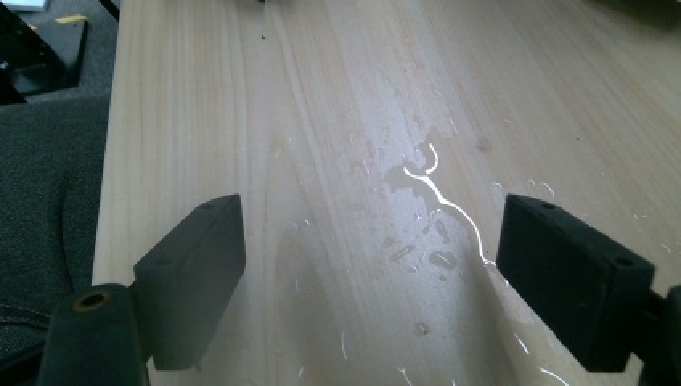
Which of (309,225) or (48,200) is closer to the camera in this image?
(309,225)

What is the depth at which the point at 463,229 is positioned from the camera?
0.397 feet

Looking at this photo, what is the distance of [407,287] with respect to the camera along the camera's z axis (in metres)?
0.114

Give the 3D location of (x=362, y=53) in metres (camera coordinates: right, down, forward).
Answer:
(0.010, -0.064, 0.161)

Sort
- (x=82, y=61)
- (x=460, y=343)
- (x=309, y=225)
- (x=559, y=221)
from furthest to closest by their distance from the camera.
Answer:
(x=82, y=61) > (x=309, y=225) > (x=460, y=343) > (x=559, y=221)

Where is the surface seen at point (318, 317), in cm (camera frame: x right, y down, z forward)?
(-0.7, 4.0, 11.2)

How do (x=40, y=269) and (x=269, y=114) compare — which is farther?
(x=40, y=269)

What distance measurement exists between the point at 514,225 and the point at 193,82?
0.146 m

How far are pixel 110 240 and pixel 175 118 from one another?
2.24 inches

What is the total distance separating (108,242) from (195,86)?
0.076 m

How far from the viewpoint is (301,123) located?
0.146m

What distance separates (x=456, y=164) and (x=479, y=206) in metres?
0.018

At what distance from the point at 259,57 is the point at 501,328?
5.88 inches

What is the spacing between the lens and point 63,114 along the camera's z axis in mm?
235

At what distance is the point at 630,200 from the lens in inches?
4.77

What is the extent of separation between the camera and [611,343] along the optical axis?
2.53 inches

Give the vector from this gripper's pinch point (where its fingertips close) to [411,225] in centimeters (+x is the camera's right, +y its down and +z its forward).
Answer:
(1.6, 0.5, 1.0)

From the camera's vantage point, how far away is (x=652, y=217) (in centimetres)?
11.8

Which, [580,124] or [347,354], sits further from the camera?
[580,124]

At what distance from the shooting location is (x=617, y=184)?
0.407 ft

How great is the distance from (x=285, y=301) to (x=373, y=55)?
0.373 feet

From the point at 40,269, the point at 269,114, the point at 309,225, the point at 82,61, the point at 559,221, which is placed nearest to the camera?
the point at 559,221

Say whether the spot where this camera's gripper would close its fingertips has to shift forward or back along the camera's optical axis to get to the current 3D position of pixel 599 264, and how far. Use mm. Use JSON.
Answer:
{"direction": "back", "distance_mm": 49}

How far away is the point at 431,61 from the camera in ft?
0.512

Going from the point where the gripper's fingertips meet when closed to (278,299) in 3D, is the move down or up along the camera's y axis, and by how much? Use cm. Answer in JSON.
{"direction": "down", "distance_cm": 2.9}

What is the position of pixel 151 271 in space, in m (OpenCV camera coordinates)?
(-0.034, 0.014, 0.063)

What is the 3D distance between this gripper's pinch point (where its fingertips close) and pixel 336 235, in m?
0.017
